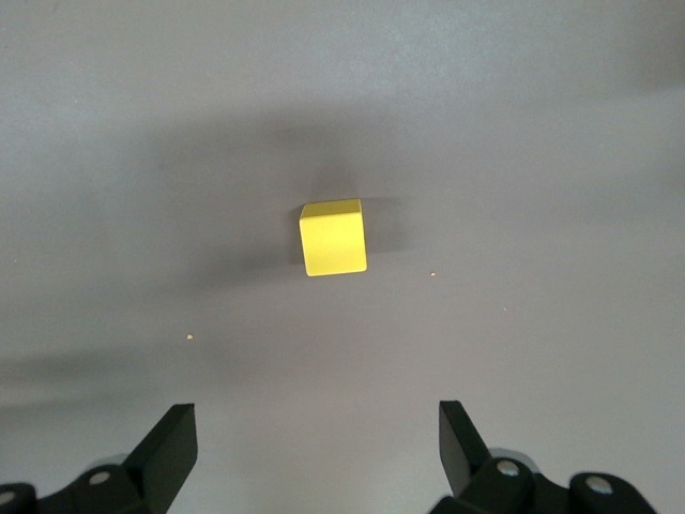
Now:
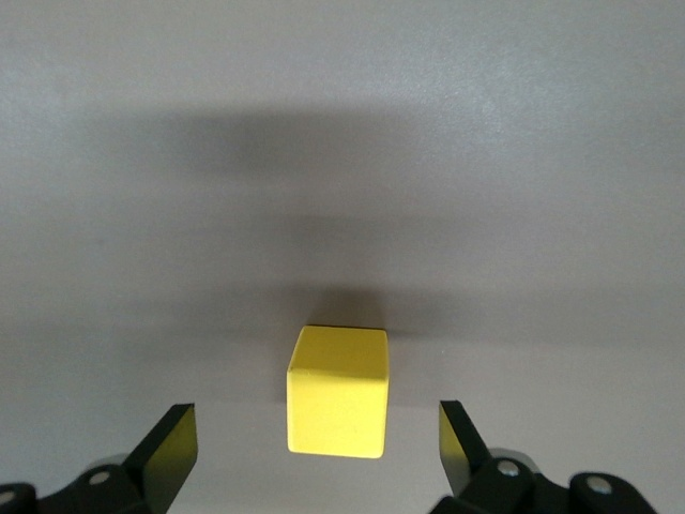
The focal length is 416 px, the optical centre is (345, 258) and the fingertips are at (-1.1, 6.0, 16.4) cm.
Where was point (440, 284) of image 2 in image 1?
[390, 161]
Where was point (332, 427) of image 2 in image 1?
[332, 253]
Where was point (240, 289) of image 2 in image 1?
[256, 184]
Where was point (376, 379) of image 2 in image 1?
[355, 212]
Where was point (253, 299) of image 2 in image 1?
[265, 189]
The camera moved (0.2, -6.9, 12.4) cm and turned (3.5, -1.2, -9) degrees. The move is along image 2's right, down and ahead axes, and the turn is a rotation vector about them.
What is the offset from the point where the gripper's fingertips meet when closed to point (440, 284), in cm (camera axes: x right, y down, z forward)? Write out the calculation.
In image 1: (390, 161)
Lens distortion: small
Corrected for the turn = (390, 161) rotated by (-3.5, 1.2, 9) degrees = (411, 196)
Shift in y = 196 − 284 = -88 px
Pixels from centre = 196 − 258 = -62 px
Depth = (focal length × move down − pixels from centre × move ahead) / shift = (416 × (-6.9) − (-62) × 12.4) / (-88) = (-2870.4 − (-768.8)) / (-88) = -2101.6 / (-88) = 23.9 cm
Right of the camera = (x − centre x) × depth / focal length = (440 − 345) × 23.9 / 416 = 5.5 cm
Down from the camera = (y − centre y) × depth / focal length = (284 − 258) × 23.9 / 416 = 1.5 cm
From the fingertips = (right, down, depth) − fingertips = (5.5, 1.5, 23.9) − (-1.1, 6.0, 16.4) = (6.6, -4.5, 7.5) cm
Between the fingers? no
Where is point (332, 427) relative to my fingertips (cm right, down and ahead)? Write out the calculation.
In image 1: (332, 253)
Lens distortion: small
Corrected for the turn = (332, 253) rotated by (-3.5, 1.2, 9) degrees = (340, 277)
Shift in y = 277 − 427 = -150 px
Pixels from centre = 277 − 258 = 19 px
Depth = (focal length × move down − pixels from centre × move ahead) / shift = (416 × (-6.9) − 19 × 12.4) / (-150) = (-2870.4 − 235.6) / (-150) = -3106 / (-150) = 20.7 cm
Right of the camera = (x − centre x) × depth / focal length = (332 − 345) × 20.7 / 416 = -0.6 cm
Down from the camera = (y − centre y) × depth / focal length = (427 − 258) × 20.7 / 416 = 8.4 cm
From the fingertips = (right, down, depth) − fingertips = (-0.6, 8.4, 20.7) − (-1.1, 6.0, 16.4) = (0.5, 2.4, 4.3) cm
Between the fingers? no
